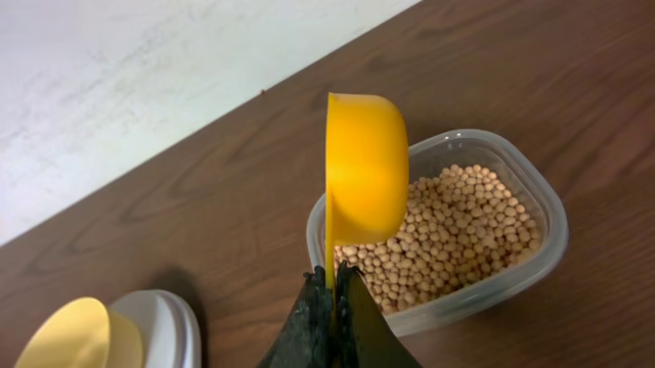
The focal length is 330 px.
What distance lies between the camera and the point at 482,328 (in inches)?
9.27

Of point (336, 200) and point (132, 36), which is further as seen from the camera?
point (132, 36)

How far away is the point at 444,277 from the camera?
218 mm

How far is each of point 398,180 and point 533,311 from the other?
7.78 inches

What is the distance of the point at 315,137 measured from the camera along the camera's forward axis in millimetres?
417

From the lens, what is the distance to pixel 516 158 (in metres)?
0.216

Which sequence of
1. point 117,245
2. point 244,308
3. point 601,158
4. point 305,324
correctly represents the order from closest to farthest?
point 305,324
point 601,158
point 244,308
point 117,245

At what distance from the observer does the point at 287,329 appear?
65mm

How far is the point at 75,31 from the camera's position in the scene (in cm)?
39.6

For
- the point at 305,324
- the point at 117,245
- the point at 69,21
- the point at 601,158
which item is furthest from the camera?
the point at 117,245

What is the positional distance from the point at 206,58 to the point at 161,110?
111 mm

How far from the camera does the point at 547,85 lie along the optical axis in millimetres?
321

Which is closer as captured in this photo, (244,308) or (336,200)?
(336,200)

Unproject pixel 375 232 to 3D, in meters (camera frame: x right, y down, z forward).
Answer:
(0.016, 0.016, 0.107)

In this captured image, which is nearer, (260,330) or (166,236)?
(260,330)

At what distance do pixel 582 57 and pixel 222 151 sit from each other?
43.8cm

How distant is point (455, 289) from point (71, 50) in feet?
1.651

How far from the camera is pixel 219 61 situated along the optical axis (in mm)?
466

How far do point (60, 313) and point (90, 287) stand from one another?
0.509ft

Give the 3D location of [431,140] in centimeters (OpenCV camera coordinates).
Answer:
(8.0, -3.2, 24.8)

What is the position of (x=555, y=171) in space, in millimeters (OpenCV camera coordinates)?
(192, -9, 274)

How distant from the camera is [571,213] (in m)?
0.251

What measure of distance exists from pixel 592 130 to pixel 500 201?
0.126 metres
